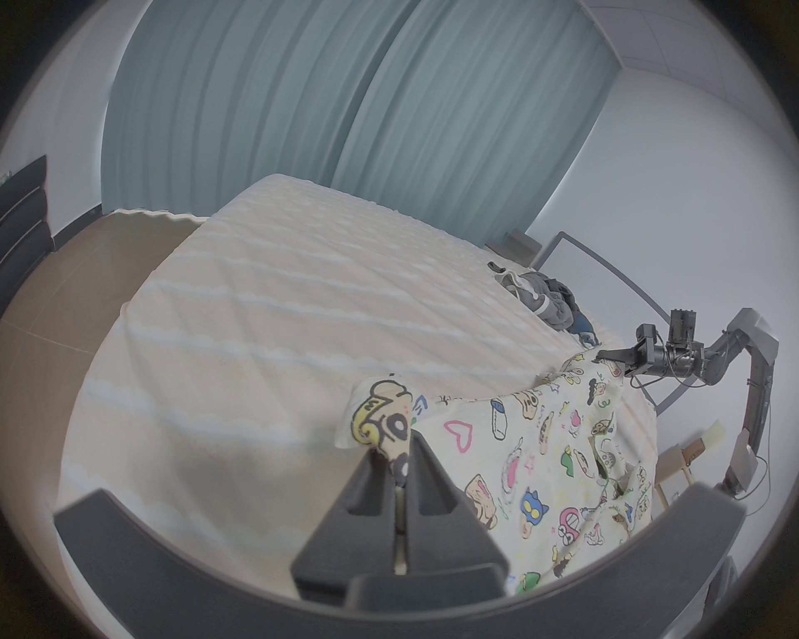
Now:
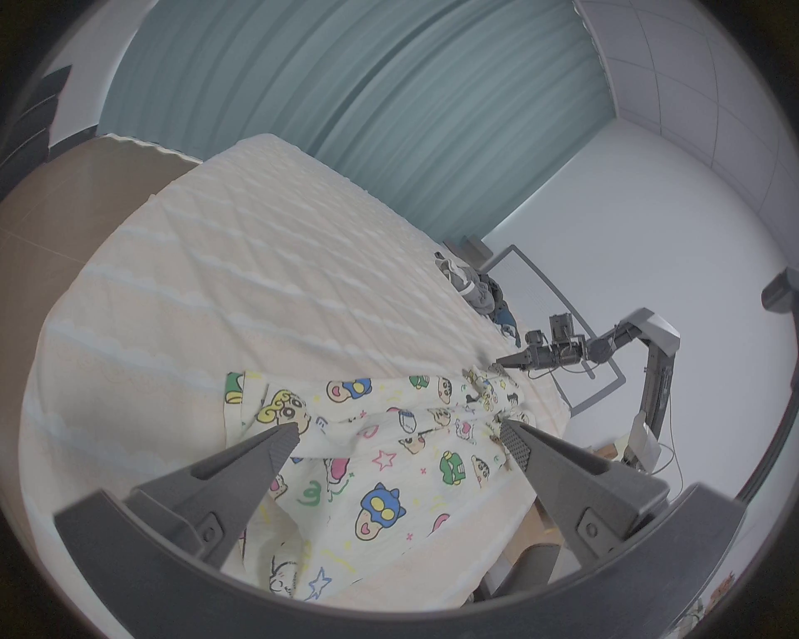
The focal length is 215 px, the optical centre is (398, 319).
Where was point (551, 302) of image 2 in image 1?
[620, 289]
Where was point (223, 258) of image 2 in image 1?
[224, 412]
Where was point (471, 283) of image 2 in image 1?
[544, 298]
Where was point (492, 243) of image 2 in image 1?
[538, 233]
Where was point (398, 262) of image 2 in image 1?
[464, 299]
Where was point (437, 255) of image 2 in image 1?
[492, 266]
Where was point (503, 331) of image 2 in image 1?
[583, 341]
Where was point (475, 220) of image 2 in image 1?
[515, 213]
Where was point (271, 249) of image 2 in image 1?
[299, 360]
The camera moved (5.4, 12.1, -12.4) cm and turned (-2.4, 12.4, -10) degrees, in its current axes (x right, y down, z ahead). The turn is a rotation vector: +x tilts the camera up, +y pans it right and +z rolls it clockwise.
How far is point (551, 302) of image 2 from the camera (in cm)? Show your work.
Match in image 1: (620, 289)
Lens distortion: too large to triangulate
Estimated depth ≈ 150.2 cm
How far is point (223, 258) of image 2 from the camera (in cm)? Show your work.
Match in image 1: (224, 412)
Lens distortion: too large to triangulate
Estimated depth ≈ 22.5 cm
